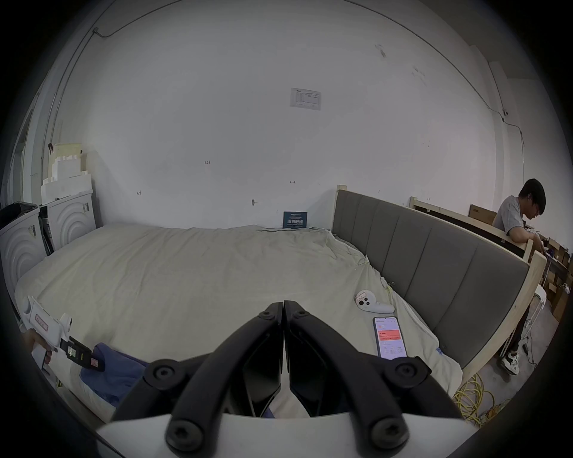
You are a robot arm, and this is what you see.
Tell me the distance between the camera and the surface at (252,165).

109.8 centimeters.

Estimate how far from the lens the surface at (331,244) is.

90.5 centimeters.

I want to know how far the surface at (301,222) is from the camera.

127.0 centimeters.

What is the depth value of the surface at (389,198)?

130.0 centimeters.

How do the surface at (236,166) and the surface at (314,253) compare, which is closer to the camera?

The surface at (314,253).

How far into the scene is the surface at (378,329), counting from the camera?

37.6 centimeters.

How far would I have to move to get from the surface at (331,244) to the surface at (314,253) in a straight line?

15.5 centimeters.

